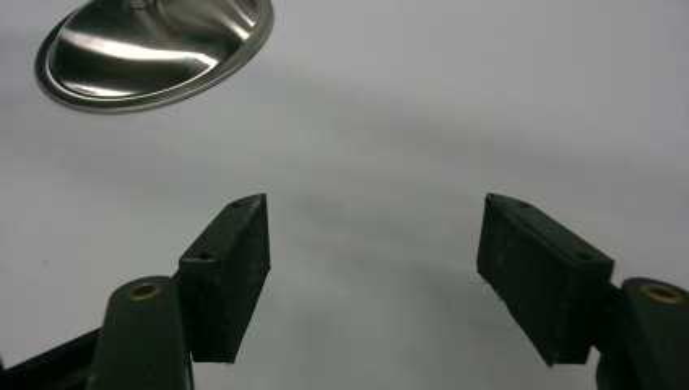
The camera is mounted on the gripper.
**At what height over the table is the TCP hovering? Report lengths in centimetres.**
1.8 cm

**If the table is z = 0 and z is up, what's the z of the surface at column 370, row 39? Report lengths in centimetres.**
0.0 cm

